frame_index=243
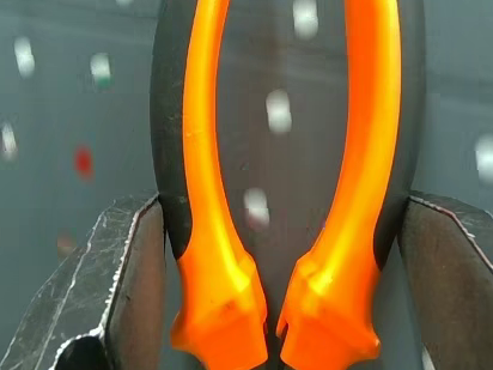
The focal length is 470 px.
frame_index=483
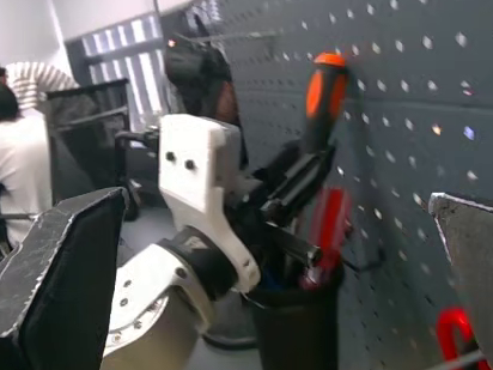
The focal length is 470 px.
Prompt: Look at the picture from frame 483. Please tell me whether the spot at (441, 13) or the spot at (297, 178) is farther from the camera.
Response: the spot at (297, 178)

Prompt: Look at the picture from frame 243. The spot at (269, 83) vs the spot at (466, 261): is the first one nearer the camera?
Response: no

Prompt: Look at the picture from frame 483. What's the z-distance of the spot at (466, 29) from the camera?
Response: 9.6 inches

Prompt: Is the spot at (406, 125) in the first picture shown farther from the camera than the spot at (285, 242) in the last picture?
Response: no

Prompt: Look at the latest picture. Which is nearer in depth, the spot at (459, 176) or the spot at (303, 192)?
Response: the spot at (459, 176)

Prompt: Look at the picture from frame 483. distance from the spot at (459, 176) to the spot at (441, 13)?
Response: 3.8 inches

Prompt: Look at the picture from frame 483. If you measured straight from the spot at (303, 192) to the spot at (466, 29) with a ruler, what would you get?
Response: 6.3 inches

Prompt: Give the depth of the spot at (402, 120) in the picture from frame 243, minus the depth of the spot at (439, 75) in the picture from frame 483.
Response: -7.3 inches

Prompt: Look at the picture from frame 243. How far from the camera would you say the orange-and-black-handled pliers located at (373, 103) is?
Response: 3.4 inches

